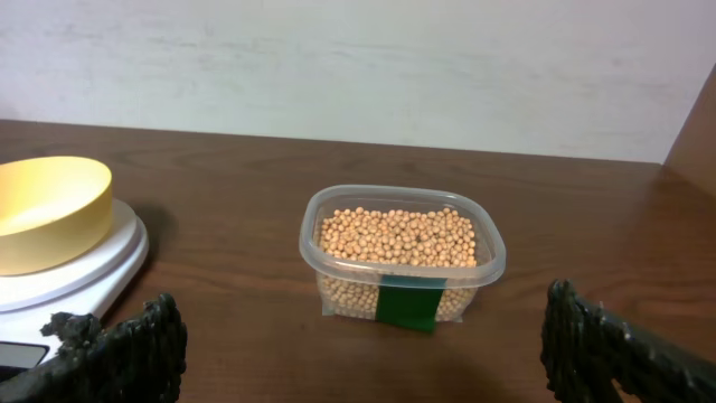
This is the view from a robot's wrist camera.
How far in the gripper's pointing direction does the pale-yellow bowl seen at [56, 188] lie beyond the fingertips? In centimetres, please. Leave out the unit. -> 23.0
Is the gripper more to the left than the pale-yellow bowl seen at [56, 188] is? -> No
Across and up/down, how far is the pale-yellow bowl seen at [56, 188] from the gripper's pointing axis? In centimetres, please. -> left 27.5, down 5.7
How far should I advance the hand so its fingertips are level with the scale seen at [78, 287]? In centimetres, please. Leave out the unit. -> 14.7
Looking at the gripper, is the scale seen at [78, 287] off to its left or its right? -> left
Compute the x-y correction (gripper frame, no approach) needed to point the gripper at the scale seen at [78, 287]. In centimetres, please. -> left 21.1, down 10.3
